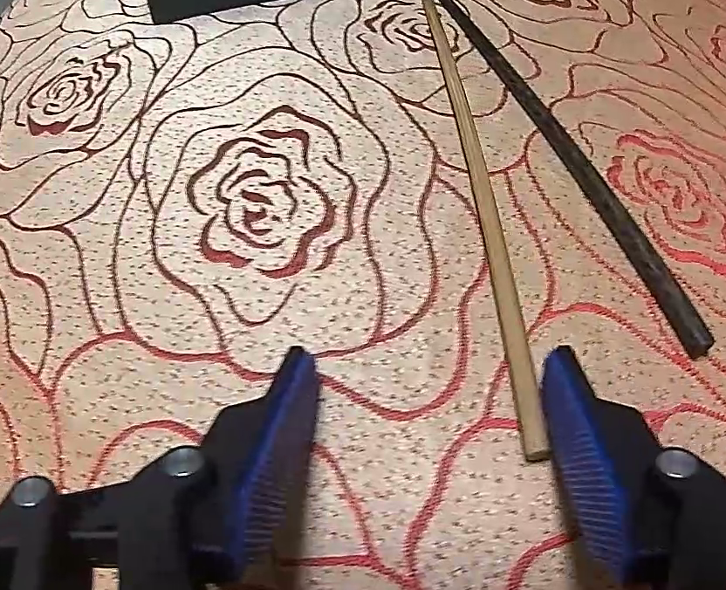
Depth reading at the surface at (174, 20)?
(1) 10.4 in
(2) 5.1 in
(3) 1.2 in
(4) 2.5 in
1
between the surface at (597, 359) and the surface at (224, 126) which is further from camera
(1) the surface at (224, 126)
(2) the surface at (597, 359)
1
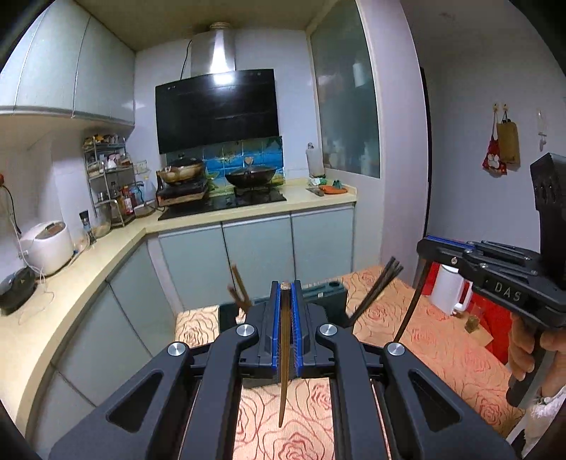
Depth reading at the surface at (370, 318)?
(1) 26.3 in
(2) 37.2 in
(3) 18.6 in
3
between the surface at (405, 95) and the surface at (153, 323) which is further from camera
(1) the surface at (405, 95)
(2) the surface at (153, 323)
2
